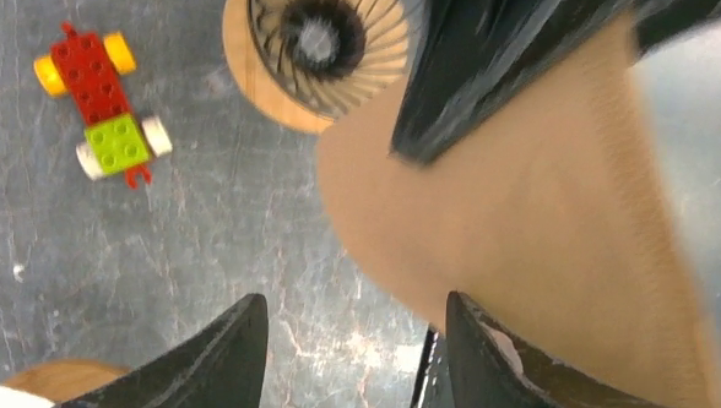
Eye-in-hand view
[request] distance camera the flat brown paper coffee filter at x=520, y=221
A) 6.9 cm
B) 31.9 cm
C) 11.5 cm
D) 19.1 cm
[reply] C) 11.5 cm
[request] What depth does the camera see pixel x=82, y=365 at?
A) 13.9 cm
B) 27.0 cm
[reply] B) 27.0 cm
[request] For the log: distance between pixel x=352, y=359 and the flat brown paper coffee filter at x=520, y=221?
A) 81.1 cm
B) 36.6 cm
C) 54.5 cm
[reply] B) 36.6 cm
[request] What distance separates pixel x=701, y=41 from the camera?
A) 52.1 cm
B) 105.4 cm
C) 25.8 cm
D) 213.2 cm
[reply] A) 52.1 cm
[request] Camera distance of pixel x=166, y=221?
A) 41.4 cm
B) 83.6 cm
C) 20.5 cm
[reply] A) 41.4 cm
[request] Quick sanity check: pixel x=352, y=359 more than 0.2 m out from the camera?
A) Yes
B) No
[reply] A) Yes
